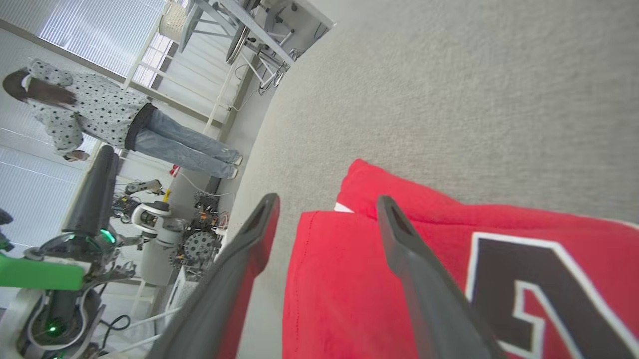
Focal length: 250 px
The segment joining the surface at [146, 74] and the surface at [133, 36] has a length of 46.8 centimeters.
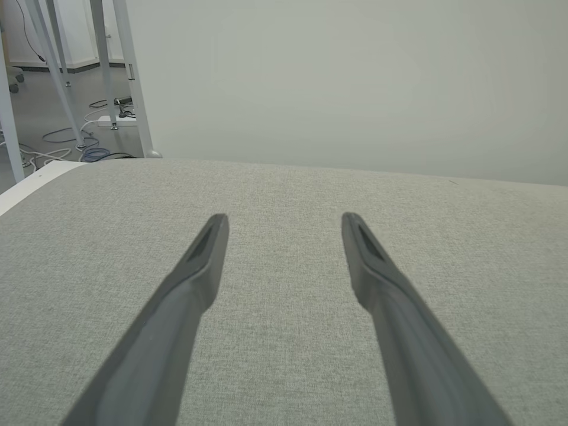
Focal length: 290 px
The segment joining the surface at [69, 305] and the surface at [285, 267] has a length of 18.8 centimeters.
